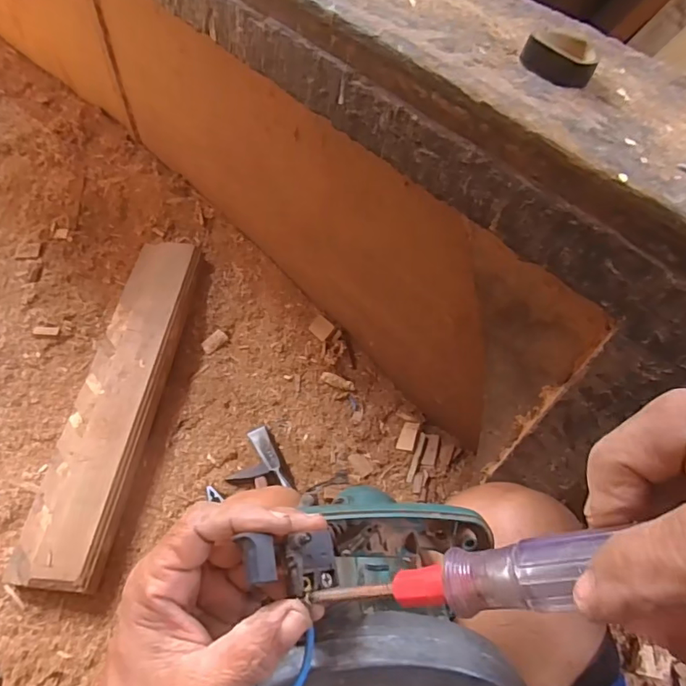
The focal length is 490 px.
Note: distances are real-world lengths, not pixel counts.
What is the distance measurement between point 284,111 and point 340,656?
63.4 centimetres

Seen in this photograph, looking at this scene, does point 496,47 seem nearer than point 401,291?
Yes

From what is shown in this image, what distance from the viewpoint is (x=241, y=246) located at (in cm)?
99.3

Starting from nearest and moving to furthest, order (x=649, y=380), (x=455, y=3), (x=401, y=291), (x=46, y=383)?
(x=649, y=380) → (x=455, y=3) → (x=401, y=291) → (x=46, y=383)

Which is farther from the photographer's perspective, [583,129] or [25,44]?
[25,44]

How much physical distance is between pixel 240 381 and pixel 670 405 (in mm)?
785

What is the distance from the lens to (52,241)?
1.017 m

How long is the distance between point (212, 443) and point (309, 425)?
163 mm

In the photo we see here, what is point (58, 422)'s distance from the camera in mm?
810

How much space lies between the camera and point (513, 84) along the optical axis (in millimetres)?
319

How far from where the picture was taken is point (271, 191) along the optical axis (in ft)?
2.631

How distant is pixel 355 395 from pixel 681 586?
29.08 inches

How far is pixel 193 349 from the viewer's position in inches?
35.79

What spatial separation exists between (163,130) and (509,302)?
34.79 inches

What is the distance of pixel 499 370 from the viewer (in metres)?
0.485

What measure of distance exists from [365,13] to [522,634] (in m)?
0.494

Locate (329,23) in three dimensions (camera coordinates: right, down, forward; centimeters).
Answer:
(-1.0, -23.7, 36.0)

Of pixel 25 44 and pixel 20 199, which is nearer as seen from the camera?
pixel 20 199

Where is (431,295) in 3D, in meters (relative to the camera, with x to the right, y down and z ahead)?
(0.120, -0.065, 0.662)

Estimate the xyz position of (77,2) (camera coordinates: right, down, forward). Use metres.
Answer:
(-0.530, -0.679, 0.969)

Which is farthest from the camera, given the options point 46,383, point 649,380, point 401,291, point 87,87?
point 87,87

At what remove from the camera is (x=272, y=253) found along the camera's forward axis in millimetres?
947

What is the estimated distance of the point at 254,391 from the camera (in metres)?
0.871
